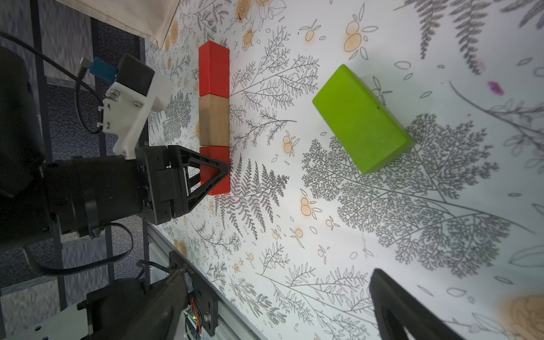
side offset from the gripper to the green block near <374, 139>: right by 6 cm
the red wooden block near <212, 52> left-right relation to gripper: left
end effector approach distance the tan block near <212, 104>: 19 cm
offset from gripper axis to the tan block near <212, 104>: left by 8 cm, up by 5 cm
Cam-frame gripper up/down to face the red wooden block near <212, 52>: up
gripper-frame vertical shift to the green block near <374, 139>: up by 5 cm
